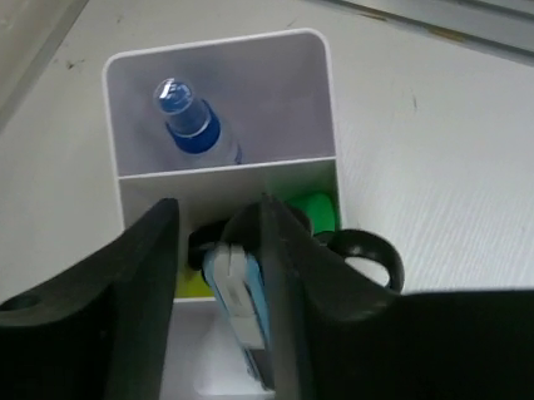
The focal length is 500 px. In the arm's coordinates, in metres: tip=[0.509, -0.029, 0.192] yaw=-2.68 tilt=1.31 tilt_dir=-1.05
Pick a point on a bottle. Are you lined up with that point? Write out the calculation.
Bottle: pixel (199, 133)
Where the gripper would land if lowered straight down: (289, 288)
Error right in the image ≈ -0.021 m
Error up in the image ≈ 0.050 m
Image right, in the arm's axes = (cos(yaw), sin(yaw)) = (cos(-2.68), sin(-2.68)) = (-0.895, -0.445)
Image up, in the arm's axes = (-sin(yaw), cos(yaw)) = (0.445, -0.895)
Move = error right · image right + error up · image up = -0.021 · (-0.895, -0.445) + 0.050 · (0.445, -0.895) = (0.041, -0.035) m
Goal = tip + move = (0.509, -0.029) + (0.041, -0.035) = (0.550, -0.064) m
Length of the move = √(0.041² + (-0.035)²) = 0.054 m
Lined up (within 0.02 m)? 0.054 ≥ 0.02, so no
